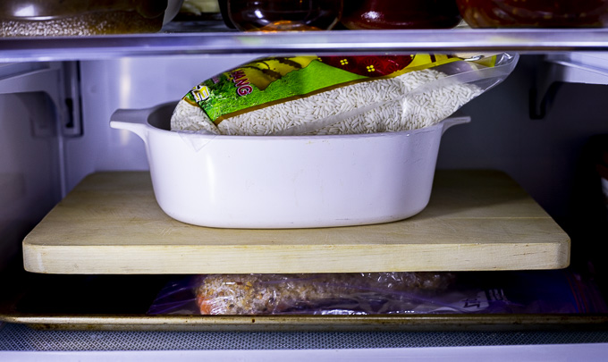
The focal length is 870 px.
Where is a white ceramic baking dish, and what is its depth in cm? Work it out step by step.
Location: (284, 174)
Endpoints: (110, 123), (432, 180)
Apparent size = sqrt((432 - 110)^2 + (180 - 123)^2) = 327 px
Actual size ≈ 27.3 cm
Depth = focal length * actual size / apparent size = 870 * 27.3 / 327 = 72.6 cm
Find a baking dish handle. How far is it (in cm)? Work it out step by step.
Location: (132, 121)
Endpoints: (110, 120), (147, 121)
Apparent size = sqrt((147 - 110)^2 + (121 - 120)^2) = 37 px
Actual size ≈ 3.3 cm
Depth = focal length * actual size / apparent size = 870 * 3.3 / 37 = 77.6 cm
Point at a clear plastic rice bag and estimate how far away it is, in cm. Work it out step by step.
Location: (337, 94)
Endpoints: (173, 113), (514, 67)
Apparent size = sqrt((514 - 173)^2 + (113 - 67)^2) = 344 px
Actual size ≈ 29.3 cm
Depth = focal length * actual size / apparent size = 870 * 29.3 / 344 = 74.1 cm
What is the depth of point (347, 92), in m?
0.740
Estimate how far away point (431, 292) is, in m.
0.788
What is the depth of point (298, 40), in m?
0.596
